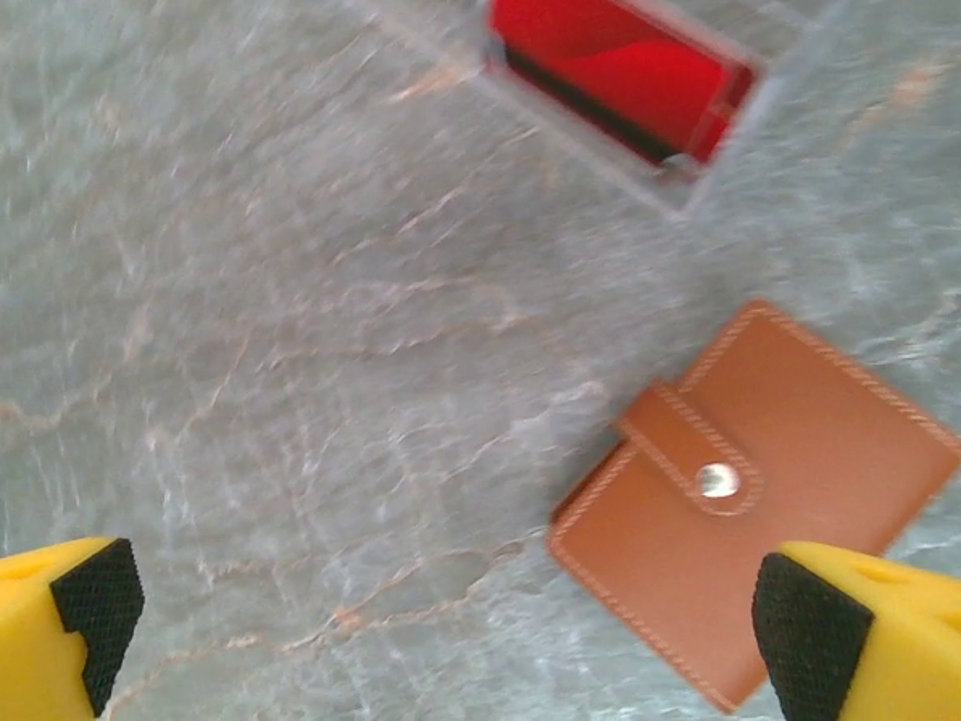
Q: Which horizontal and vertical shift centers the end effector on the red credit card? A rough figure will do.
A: 2 inches to the right, 2 inches up.
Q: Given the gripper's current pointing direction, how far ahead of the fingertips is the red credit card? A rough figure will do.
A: 6 inches.
